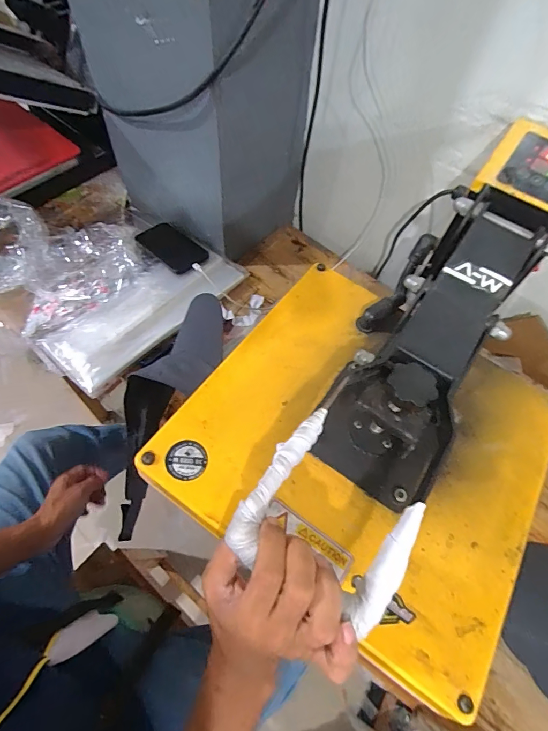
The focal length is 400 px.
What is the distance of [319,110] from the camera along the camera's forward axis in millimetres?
689

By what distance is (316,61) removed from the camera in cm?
63.0

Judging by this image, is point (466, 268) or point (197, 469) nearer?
point (197, 469)

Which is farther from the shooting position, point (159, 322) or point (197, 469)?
point (159, 322)

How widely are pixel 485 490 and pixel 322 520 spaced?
19.2 centimetres

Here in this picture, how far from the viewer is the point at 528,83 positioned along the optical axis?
0.522 meters

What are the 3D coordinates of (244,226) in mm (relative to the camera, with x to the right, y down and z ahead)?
(-63, -289, 830)

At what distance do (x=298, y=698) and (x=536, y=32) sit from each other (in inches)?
57.60

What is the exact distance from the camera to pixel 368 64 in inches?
23.76

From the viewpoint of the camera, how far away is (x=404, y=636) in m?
0.359

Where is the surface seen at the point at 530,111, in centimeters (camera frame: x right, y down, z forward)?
(33.1, -32.8, 52.2)

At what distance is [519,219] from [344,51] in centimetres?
37.8

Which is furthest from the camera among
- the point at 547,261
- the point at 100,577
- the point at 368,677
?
the point at 368,677

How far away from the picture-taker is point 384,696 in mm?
1080

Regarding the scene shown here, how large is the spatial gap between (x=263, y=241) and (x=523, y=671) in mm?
829

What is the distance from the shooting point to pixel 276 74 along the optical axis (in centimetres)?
60.6

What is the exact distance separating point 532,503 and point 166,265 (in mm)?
680

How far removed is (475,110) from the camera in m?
0.567

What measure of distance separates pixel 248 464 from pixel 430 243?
44.4 cm

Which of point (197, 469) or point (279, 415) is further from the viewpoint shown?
point (279, 415)

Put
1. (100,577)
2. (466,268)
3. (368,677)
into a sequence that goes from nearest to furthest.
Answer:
(466,268), (100,577), (368,677)

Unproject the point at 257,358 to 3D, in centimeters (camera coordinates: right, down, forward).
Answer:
(-2.1, -0.8, 48.8)

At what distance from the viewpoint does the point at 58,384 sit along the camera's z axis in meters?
1.403
